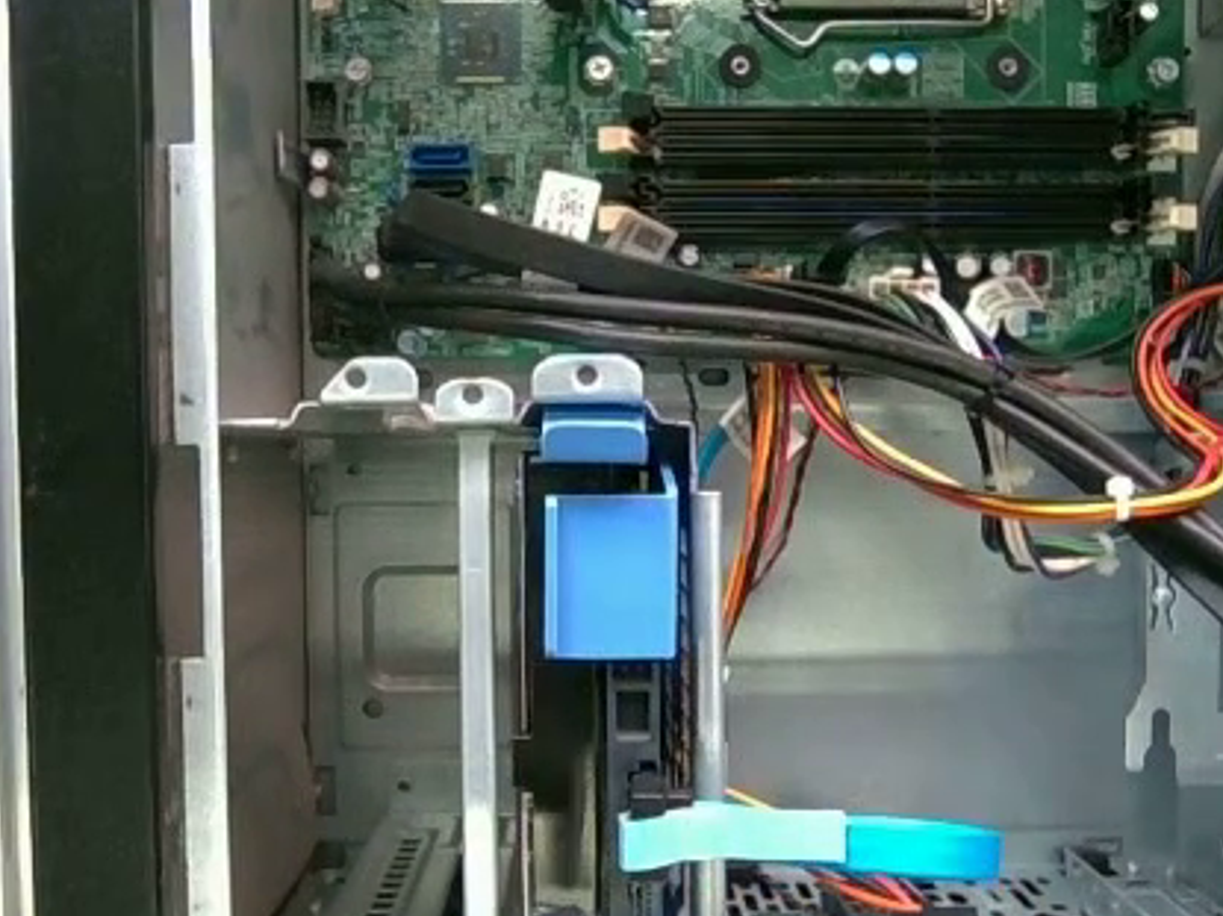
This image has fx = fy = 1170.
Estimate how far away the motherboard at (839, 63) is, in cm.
32.4
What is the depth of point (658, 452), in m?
0.197
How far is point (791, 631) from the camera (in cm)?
34.4
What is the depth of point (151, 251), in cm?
16.7
